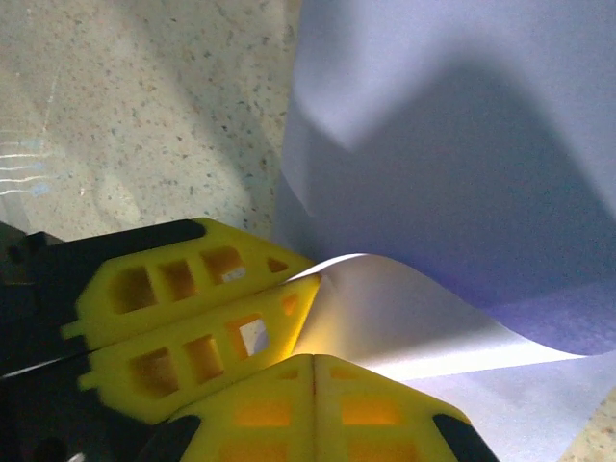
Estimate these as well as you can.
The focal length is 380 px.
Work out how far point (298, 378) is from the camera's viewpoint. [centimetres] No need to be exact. Roughly 8 cm from the viewpoint.
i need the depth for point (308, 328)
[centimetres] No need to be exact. I'd estimate 13 cm.
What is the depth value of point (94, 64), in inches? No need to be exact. About 8 in from the camera.
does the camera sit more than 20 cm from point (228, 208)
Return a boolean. false
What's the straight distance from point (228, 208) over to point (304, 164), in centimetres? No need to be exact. Roughly 4 cm.
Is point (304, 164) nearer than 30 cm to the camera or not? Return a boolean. true
